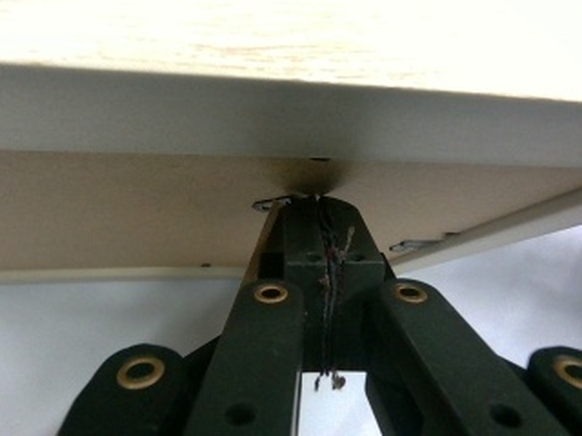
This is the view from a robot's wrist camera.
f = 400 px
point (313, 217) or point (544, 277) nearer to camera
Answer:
point (313, 217)
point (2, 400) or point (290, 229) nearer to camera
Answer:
point (290, 229)
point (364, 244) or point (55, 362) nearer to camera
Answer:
point (364, 244)
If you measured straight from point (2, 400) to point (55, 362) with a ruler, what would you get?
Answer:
1.0 inches
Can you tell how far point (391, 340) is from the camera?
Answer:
2.6 inches
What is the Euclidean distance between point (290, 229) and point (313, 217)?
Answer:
0.3 inches
